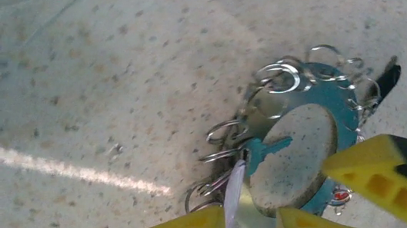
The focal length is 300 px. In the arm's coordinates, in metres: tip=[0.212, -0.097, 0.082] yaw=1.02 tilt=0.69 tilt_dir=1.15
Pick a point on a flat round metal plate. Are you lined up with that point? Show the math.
Flat round metal plate: pixel (344, 102)
Where the gripper would land if lowered vertically: (159, 140)
Error right in the picture ≈ 0.140 m
Error up in the picture ≈ -0.012 m (as if seen from straight overhead; perspective puts the point's pixel above the landing spot)
Picture right, in the arm's axes = (cos(yaw), sin(yaw)) = (cos(1.02), sin(1.02)) = (0.523, 0.852)
Picture up, in the arm's axes = (-sin(yaw), cos(yaw)) = (-0.852, 0.523)
Move = error right × picture right + error up × picture up = 0.140 × (0.523, 0.852) + (-0.012) × (-0.852, 0.523) = (0.083, 0.113) m
Goal = tip + move = (0.212, -0.097) + (0.083, 0.113) = (0.295, 0.016) m
Distance to move = √(0.083² + 0.113²) = 0.140 m
Lined up (within 0.02 m)? 0.140 ≥ 0.02, so no
